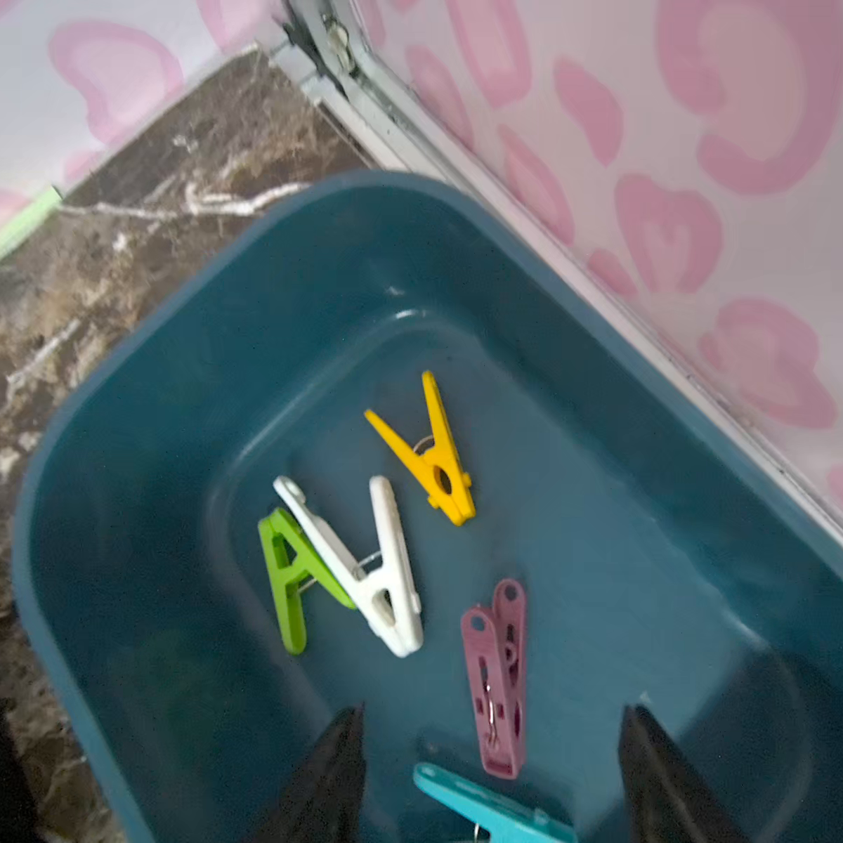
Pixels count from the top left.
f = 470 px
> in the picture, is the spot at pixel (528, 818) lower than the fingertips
yes
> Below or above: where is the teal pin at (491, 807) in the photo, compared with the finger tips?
below
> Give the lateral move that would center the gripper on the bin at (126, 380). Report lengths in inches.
left 4.4 inches
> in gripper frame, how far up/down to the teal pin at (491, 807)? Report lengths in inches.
down 3.1 inches
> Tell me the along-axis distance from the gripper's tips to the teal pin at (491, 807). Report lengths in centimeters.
2.0 centimeters
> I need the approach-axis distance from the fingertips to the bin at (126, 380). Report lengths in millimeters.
70 millimeters
